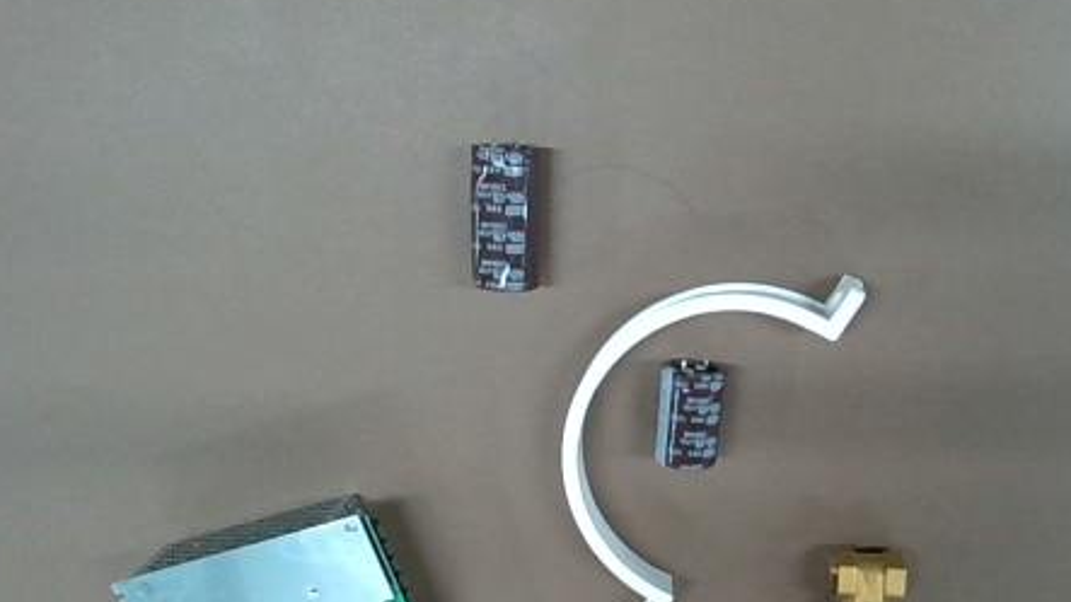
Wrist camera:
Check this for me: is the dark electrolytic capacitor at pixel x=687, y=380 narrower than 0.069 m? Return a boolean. true
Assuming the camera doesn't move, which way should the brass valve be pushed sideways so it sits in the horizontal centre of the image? left
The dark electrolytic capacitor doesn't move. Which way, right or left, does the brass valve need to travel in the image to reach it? left
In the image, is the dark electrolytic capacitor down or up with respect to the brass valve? up
